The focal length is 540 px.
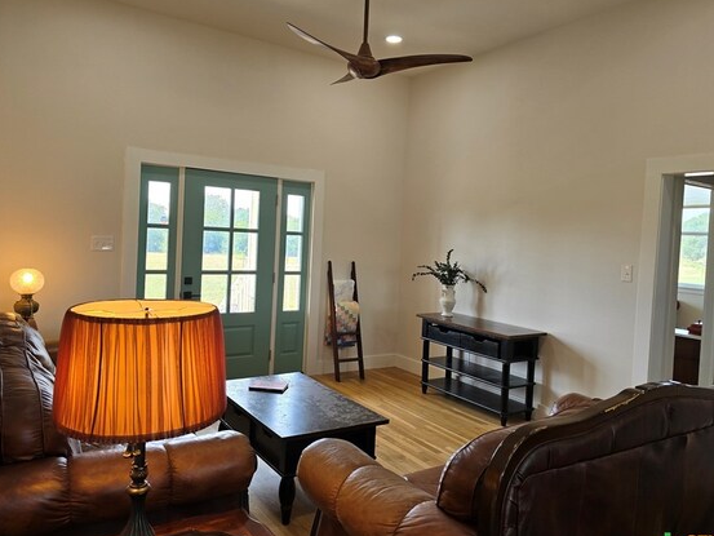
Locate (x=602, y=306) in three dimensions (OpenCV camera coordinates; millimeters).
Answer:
(1890, 298, 4132)

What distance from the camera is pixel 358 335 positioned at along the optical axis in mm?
5708

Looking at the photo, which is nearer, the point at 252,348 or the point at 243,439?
the point at 243,439

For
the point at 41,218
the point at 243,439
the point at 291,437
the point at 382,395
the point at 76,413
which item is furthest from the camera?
the point at 382,395

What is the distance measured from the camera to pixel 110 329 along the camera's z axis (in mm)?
1086

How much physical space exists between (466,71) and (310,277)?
2587mm

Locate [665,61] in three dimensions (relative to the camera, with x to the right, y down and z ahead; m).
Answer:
(2.16, -1.45, 3.74)

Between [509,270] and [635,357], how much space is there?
135 centimetres

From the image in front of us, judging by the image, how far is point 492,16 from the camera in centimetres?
430

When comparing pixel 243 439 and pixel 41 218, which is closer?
pixel 243 439

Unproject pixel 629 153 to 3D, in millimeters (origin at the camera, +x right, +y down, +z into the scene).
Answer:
(2017, -851, 3955)

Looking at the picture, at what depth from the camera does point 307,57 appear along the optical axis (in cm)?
538

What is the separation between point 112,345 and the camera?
3.56 ft

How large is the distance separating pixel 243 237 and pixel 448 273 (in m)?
2.00

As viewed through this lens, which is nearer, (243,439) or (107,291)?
(243,439)

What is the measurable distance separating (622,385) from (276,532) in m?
2.75

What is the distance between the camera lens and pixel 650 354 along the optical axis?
3.81 meters

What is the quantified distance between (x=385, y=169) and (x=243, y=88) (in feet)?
5.80

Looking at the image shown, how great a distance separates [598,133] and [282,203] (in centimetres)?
292

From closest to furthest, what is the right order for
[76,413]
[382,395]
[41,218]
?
[76,413] → [41,218] → [382,395]

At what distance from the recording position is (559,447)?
1.40 metres

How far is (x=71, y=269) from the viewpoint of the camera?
4393mm

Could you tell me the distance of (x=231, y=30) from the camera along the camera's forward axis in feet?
16.1
